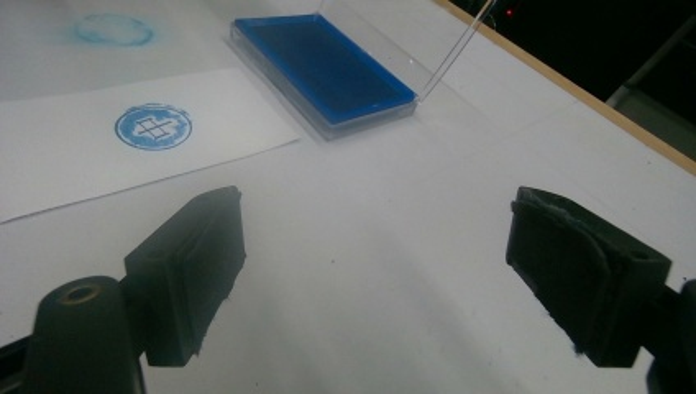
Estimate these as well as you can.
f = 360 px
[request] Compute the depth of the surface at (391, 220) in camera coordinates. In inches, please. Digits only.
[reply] 8.0
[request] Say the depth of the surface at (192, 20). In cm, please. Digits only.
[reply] 29.1
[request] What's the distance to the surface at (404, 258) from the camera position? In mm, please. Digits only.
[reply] 189
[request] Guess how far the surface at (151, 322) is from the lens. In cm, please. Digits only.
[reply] 6.6
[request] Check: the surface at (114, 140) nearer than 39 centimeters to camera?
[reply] yep
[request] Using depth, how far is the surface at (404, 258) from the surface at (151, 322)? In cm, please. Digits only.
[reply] 14.1
